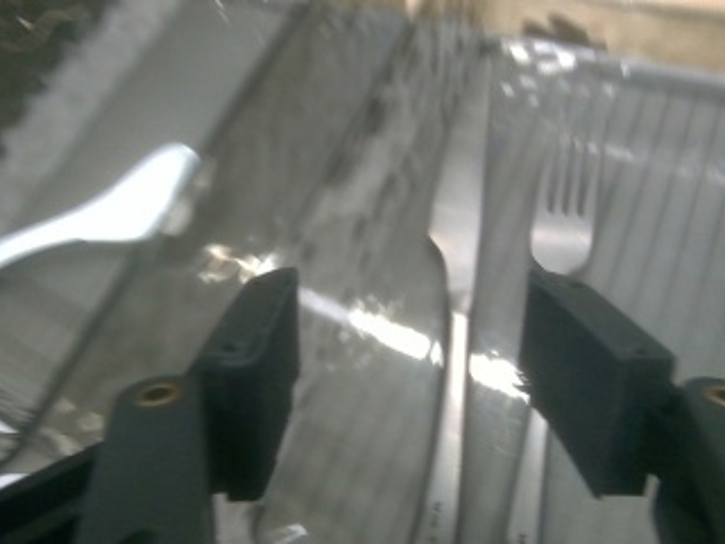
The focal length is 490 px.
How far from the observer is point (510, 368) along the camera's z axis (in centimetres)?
18.4

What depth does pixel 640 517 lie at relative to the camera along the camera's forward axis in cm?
15.6

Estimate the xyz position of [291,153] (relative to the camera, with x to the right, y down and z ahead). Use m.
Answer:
(-0.029, -0.048, 0.199)

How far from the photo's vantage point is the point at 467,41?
24.7 centimetres

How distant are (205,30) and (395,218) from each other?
0.177 m

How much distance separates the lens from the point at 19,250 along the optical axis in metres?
0.230

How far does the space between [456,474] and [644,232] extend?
12.1 cm

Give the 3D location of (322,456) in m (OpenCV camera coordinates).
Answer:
(-0.015, 0.069, 0.183)

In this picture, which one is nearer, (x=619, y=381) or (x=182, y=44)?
(x=619, y=381)

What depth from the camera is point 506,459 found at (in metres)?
0.172

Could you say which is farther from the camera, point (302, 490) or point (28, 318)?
point (28, 318)

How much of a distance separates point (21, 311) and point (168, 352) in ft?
0.380

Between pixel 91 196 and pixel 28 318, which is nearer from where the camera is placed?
pixel 28 318

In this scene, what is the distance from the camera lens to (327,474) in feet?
0.592

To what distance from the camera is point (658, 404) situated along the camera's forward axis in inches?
2.71

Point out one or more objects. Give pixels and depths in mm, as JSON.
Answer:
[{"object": "knife", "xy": [461, 227], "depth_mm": 209}, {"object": "fork", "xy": [565, 214], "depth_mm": 205}]

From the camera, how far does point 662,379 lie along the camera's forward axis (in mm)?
68

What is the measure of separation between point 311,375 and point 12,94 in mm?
206
